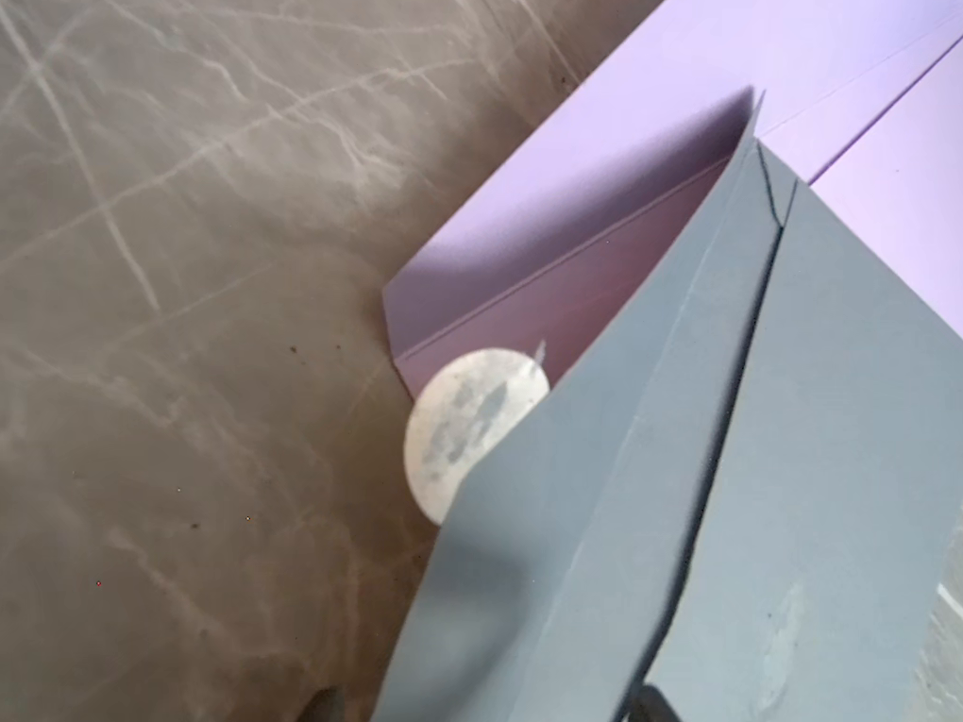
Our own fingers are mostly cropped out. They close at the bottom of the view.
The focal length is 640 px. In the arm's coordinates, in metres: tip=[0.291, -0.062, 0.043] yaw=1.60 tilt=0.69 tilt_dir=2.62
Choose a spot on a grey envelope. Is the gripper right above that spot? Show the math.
Grey envelope: at (831, 493)
Going straight down, the gripper lands at: (428, 654)
Offset right in the picture ~ 0.112 m
Offset up in the picture ~ 0.026 m
Picture right, in the arm's axes = (cos(yaw), sin(yaw)) = (cos(1.60), sin(1.60)) = (-0.029, 1.000)
Picture up, in the arm's axes = (-sin(yaw), cos(yaw)) = (-1.000, -0.029)
Move = offset right * picture right + offset up * picture up = 0.112 * (-0.029, 1.000) + 0.026 * (-1.000, -0.029) = (-0.029, 0.111) m
Target = tip + move = (0.291, -0.062) + (-0.029, 0.111) = (0.262, 0.049) m
Distance to move = sqrt((-0.029)**2 + 0.111**2) = 0.115 m
Lined up (within 0.02 m)? 0.115 >= 0.02, so no
